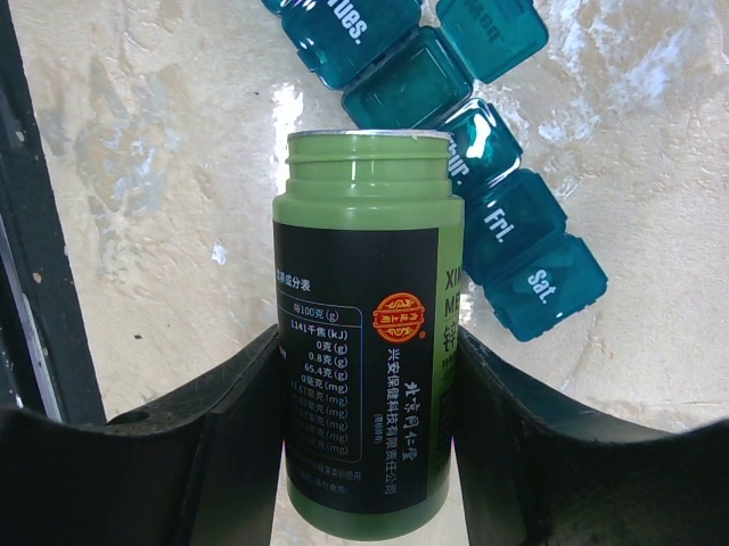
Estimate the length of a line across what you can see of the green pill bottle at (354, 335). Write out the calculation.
Physical span ≈ 4.5 cm
Edges: (279, 335), (456, 335)
Span in pixels = 456 − 279 = 177 px
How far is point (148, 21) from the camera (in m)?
0.166
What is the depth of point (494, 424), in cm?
9.1
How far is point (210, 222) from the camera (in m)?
0.190
